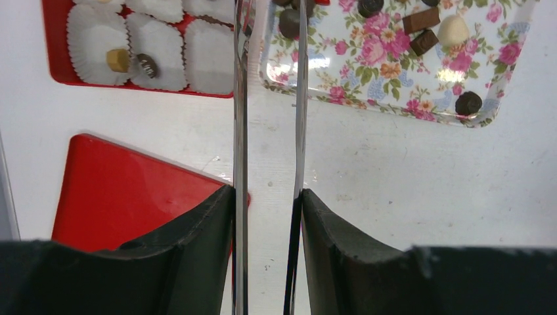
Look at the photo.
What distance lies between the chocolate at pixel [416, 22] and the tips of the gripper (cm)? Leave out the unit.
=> 29.2
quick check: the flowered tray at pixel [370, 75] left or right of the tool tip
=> right
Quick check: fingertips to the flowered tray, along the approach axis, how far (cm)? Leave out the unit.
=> 22.1
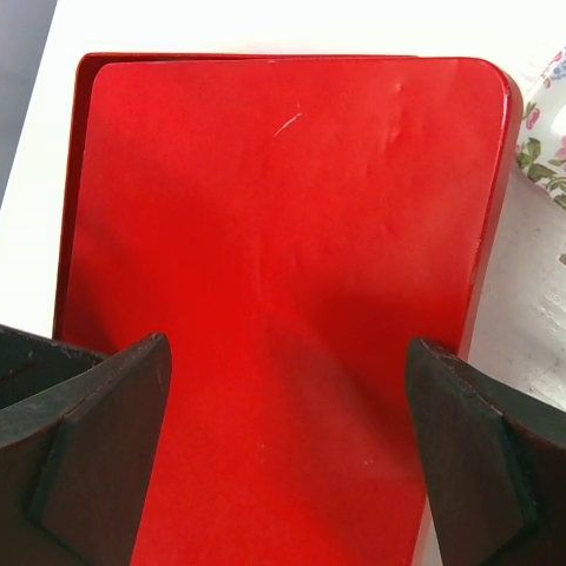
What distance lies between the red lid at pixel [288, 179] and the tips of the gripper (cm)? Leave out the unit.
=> 5.8
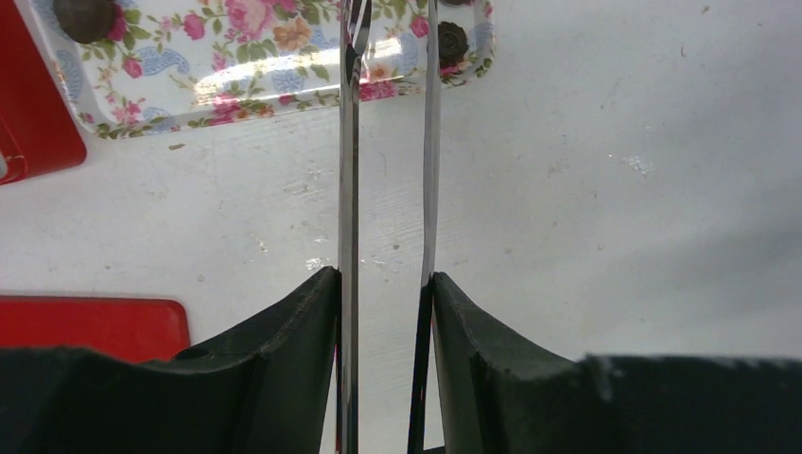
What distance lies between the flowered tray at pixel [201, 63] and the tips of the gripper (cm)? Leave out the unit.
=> 23.4
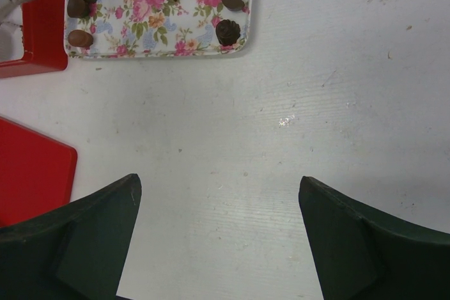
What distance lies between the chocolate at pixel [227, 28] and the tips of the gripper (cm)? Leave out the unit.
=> 22.3
